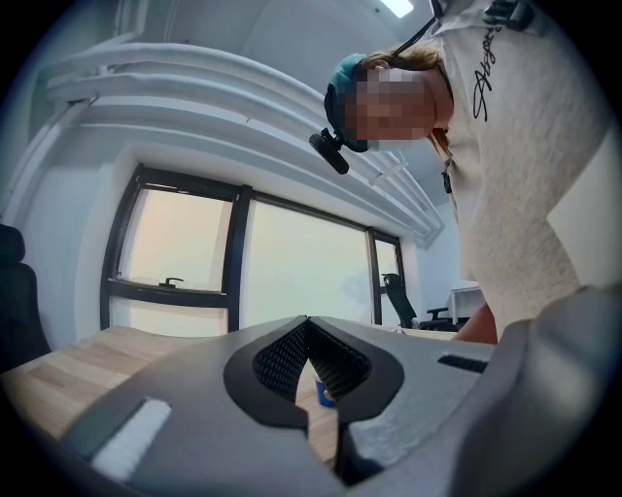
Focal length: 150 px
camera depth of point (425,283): 2.19 m
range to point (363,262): 1.83 m
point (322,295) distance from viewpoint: 1.38 m
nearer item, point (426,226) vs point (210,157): Point (210,157)
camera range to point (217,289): 0.91 m
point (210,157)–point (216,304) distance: 0.98 m
